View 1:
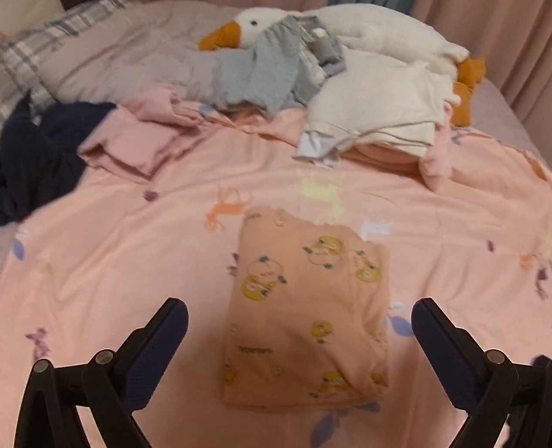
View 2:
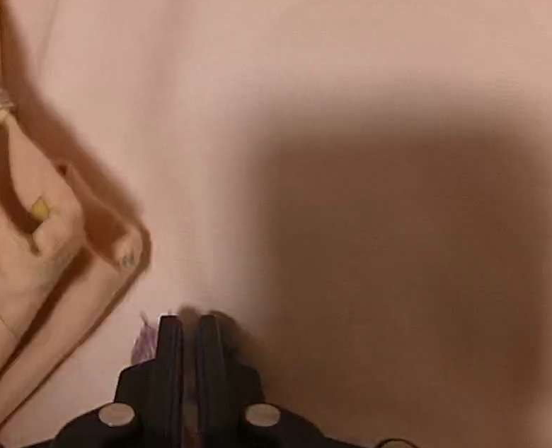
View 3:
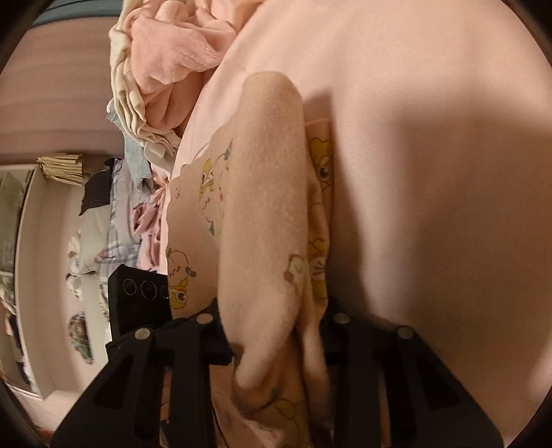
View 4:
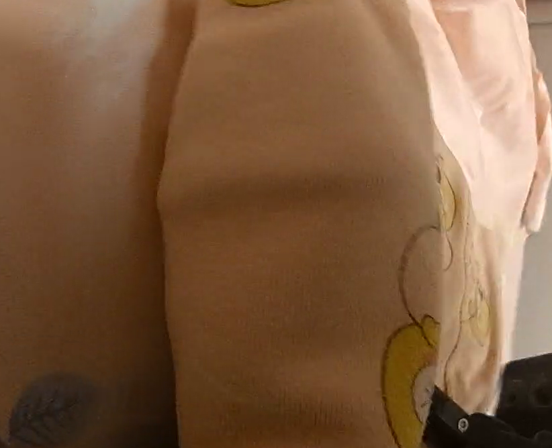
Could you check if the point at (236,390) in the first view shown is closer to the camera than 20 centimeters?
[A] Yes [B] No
[B] No
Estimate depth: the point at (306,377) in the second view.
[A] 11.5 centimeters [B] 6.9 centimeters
[A] 11.5 centimeters
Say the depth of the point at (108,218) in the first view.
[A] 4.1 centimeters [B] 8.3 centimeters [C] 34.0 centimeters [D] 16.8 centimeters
[C] 34.0 centimeters
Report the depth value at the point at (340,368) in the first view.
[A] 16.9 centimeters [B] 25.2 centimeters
[B] 25.2 centimeters
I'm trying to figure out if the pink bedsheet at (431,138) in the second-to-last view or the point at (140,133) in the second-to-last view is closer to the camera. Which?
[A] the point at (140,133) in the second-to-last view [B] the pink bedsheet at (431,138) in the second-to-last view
[B] the pink bedsheet at (431,138) in the second-to-last view
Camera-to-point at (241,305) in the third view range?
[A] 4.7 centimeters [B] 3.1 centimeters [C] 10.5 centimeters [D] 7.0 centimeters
[D] 7.0 centimeters
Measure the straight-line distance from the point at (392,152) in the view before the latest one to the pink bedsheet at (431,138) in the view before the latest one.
1.6 centimeters.
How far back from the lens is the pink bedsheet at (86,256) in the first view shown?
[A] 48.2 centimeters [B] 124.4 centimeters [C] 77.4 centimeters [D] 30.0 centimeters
[D] 30.0 centimeters
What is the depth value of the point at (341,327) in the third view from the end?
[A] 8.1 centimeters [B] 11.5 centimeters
[B] 11.5 centimeters
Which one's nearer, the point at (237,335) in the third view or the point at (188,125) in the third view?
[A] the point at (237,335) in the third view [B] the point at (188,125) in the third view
[A] the point at (237,335) in the third view
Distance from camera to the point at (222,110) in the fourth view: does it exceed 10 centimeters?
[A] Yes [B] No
[B] No
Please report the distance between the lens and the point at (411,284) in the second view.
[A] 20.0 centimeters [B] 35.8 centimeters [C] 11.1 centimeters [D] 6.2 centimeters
[C] 11.1 centimeters
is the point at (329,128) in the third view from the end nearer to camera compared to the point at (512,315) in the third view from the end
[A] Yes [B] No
[B] No
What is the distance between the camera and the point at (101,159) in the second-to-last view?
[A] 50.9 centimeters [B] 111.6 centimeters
[B] 111.6 centimeters
